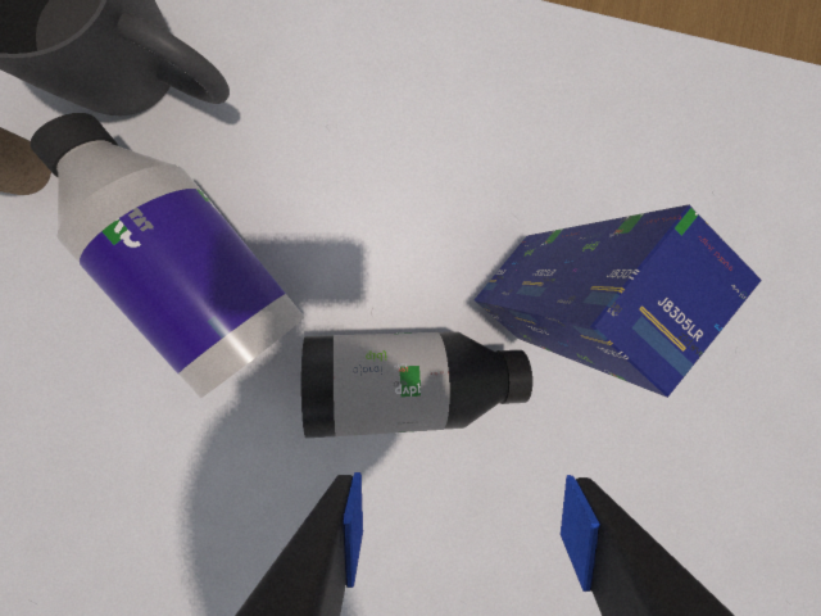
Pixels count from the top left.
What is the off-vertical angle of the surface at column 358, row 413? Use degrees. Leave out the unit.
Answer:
72
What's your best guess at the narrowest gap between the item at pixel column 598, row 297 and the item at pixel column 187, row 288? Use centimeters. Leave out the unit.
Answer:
9.8
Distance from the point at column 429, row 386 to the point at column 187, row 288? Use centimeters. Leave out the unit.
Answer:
11.7
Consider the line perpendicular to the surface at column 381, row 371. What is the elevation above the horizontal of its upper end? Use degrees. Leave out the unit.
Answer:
64
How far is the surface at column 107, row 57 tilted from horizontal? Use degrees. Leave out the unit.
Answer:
87
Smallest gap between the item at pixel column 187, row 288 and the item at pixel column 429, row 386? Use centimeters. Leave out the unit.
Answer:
0.8
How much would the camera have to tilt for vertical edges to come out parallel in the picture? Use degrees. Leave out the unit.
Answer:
80
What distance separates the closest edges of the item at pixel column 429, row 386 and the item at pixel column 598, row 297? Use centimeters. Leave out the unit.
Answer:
0.7
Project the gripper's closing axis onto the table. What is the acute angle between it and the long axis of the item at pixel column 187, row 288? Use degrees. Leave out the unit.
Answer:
53
